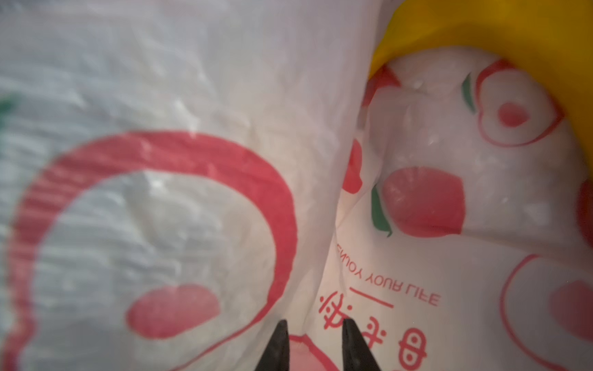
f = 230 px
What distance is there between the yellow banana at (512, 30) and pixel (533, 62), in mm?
21 mm
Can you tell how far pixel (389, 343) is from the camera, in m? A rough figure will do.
0.16 m
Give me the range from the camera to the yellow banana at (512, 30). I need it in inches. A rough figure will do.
4 in
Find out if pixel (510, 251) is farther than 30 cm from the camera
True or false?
False
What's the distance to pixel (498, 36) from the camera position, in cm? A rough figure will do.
12 cm
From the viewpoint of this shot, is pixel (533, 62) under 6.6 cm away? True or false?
False
